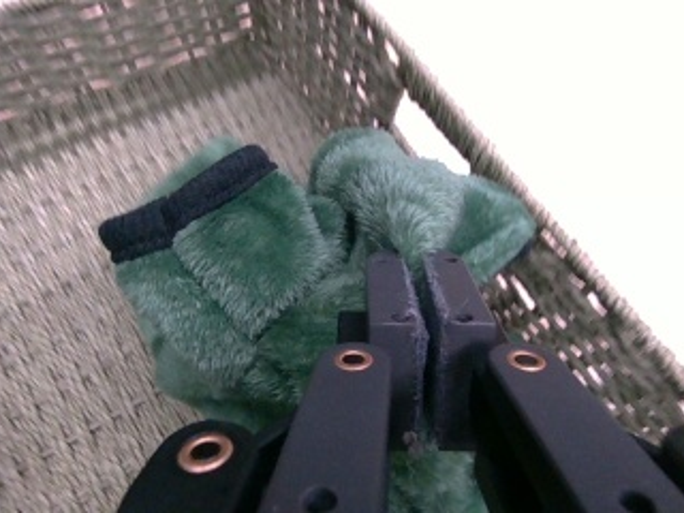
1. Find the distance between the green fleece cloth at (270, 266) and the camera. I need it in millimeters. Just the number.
143
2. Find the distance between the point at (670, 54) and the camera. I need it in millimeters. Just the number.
387
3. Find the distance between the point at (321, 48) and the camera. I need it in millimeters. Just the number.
255
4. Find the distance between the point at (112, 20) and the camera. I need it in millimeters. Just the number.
270
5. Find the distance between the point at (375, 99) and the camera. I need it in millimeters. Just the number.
231
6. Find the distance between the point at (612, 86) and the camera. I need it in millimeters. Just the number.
363
